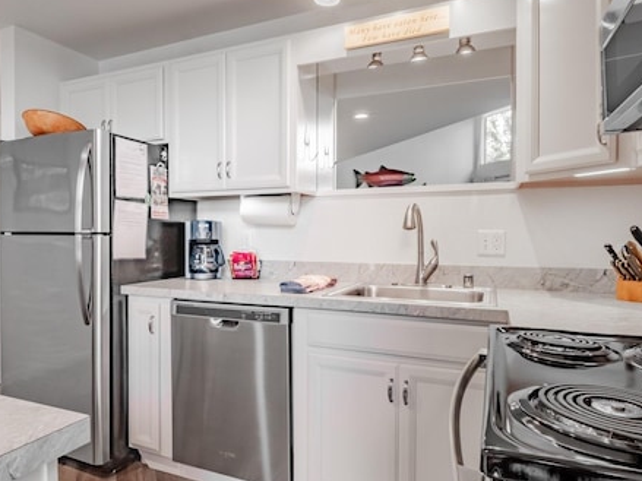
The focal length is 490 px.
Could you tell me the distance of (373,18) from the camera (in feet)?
7.51

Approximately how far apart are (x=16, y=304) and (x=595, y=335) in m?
2.49

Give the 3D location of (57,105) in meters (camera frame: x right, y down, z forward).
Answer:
(-1.64, -0.84, 2.88)

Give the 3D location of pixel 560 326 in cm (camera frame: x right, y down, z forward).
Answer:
(65, 24, 144)

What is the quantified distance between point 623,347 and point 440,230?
1.29m

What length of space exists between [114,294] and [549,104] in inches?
79.6

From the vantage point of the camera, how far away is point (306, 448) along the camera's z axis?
1969 millimetres

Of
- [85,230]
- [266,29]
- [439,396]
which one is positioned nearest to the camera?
[439,396]

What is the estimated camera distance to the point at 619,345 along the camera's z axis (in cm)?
122

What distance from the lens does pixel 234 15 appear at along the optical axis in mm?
2596

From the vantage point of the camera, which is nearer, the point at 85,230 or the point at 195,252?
the point at 85,230

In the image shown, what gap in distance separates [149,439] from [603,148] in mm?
2219

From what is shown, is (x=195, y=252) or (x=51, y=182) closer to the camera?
(x=51, y=182)

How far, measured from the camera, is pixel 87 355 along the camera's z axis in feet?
7.20

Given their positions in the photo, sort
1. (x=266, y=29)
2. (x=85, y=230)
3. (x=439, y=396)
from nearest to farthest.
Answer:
(x=439, y=396) < (x=85, y=230) < (x=266, y=29)

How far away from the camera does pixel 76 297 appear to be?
2.20m

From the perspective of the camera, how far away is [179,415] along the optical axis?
7.12ft

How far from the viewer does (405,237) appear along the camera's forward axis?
250cm

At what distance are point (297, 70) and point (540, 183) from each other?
3.98 feet

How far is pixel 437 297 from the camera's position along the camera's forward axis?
2334mm

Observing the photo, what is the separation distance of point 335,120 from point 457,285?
107 cm

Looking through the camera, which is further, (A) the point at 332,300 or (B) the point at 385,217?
(B) the point at 385,217

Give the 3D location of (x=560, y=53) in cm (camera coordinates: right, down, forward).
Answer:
(87, -69, 192)
